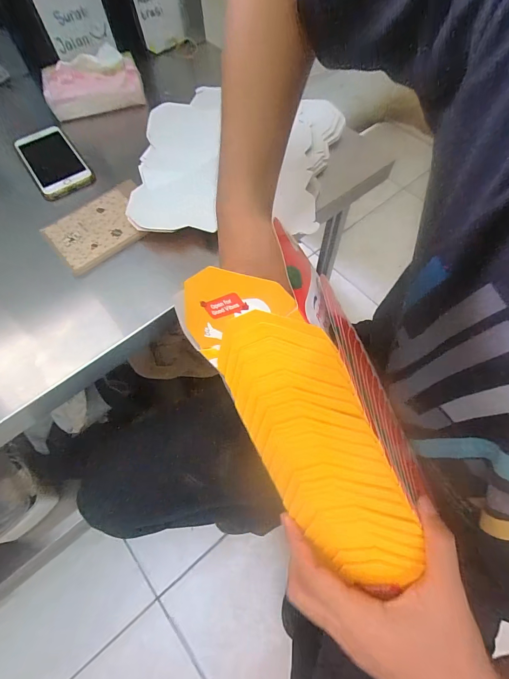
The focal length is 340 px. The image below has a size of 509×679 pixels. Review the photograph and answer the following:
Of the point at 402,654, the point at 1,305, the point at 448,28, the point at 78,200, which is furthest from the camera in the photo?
the point at 1,305

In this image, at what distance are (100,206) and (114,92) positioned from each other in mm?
250

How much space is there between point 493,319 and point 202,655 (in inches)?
45.81

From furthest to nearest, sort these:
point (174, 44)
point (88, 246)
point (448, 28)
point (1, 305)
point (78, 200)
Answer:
point (1, 305) > point (174, 44) > point (78, 200) > point (88, 246) > point (448, 28)

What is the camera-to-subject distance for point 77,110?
0.593m

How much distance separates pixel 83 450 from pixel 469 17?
1067 millimetres

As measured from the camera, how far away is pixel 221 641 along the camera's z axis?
36.59 inches

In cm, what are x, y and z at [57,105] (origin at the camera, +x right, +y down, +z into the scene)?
(-33.9, -40.4, 58.3)

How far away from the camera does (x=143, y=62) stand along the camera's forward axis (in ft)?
2.285

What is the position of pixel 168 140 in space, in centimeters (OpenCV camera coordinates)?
(-13.3, -30.9, 52.4)

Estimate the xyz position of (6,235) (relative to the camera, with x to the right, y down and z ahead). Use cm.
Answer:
(-54.3, -22.8, 74.0)

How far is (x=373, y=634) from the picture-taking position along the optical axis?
0.235 m

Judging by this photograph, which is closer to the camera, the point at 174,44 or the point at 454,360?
the point at 454,360

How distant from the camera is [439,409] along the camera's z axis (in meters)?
0.292

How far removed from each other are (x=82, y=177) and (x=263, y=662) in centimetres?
119.8

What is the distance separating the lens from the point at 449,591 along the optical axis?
22.7cm

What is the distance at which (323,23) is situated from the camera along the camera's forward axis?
23.5 cm

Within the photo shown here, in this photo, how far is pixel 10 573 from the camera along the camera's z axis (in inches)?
35.76

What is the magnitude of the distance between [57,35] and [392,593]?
0.908 m

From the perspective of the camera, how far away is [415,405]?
1.013 feet

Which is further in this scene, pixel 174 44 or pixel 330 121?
pixel 174 44

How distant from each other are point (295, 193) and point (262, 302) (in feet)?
0.917

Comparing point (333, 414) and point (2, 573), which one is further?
point (2, 573)
